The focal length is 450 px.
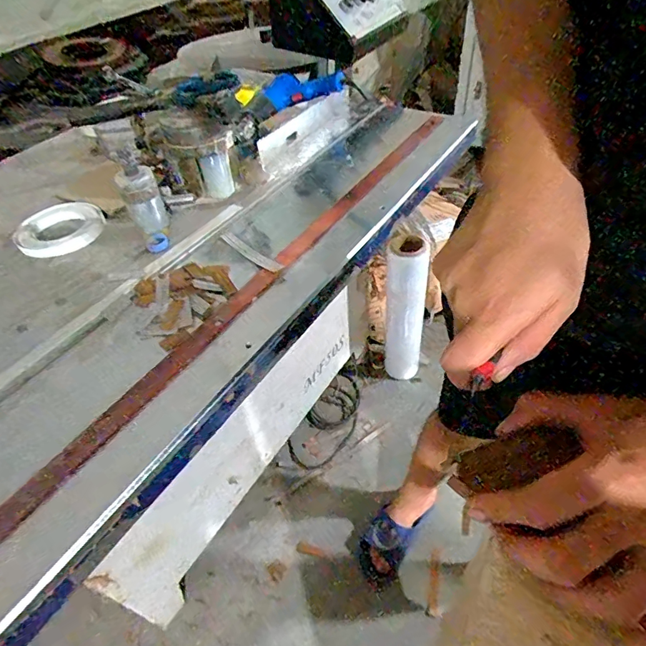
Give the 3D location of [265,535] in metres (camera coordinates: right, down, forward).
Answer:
(-0.149, 0.547, 1.155)

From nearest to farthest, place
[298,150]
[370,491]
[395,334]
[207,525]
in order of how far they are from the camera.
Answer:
[298,150], [207,525], [370,491], [395,334]

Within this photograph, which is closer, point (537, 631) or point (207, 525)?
point (537, 631)

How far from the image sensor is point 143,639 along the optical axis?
100.4 centimetres

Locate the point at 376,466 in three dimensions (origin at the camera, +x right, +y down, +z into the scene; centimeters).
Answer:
(15.2, 40.7, 127.2)

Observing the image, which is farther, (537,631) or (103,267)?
(103,267)

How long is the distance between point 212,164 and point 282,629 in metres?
1.006

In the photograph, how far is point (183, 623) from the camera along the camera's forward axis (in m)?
1.028

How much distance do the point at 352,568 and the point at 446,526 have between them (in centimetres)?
25.7

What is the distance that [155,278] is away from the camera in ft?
2.078

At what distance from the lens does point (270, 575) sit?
1093mm

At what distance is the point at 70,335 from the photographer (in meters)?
0.580

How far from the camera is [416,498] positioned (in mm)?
1105

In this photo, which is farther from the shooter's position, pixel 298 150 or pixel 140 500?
pixel 298 150

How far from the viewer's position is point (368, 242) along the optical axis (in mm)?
703

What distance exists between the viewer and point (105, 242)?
714 millimetres

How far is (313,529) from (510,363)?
3.294ft

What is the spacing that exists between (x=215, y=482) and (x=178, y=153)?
721 millimetres

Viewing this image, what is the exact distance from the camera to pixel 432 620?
1.012 metres

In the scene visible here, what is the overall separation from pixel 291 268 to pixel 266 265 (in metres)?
0.037

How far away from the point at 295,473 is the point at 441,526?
41.3 cm

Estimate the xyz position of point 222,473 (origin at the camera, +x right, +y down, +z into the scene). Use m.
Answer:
(-0.237, 0.354, 1.052)

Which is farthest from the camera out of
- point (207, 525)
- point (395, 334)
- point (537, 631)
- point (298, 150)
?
point (395, 334)
